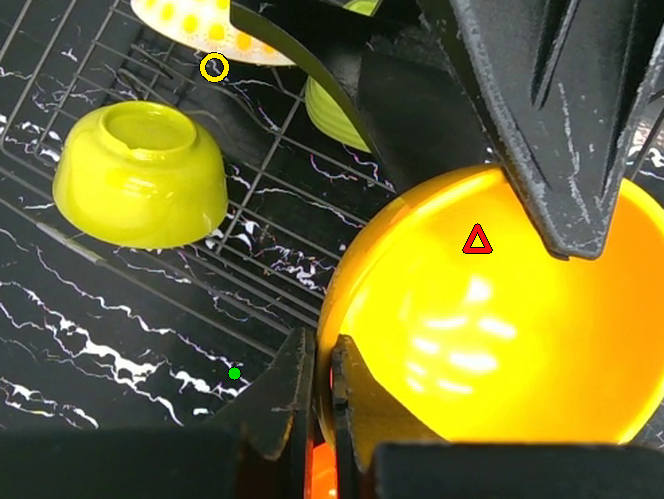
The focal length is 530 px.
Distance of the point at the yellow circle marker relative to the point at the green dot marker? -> 24.2 centimetres
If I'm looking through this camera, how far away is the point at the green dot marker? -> 39.7 centimetres
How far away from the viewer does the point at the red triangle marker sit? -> 17.5 centimetres
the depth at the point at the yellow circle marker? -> 42.4 centimetres
